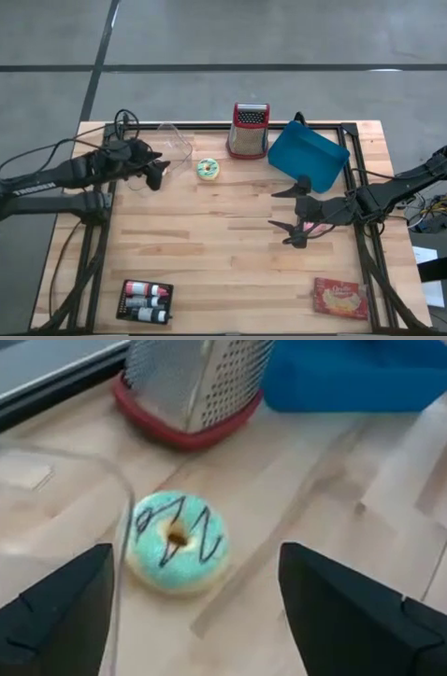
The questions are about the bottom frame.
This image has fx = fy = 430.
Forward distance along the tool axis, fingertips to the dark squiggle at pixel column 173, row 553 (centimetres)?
17cm

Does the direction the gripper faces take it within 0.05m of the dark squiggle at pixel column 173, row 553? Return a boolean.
False

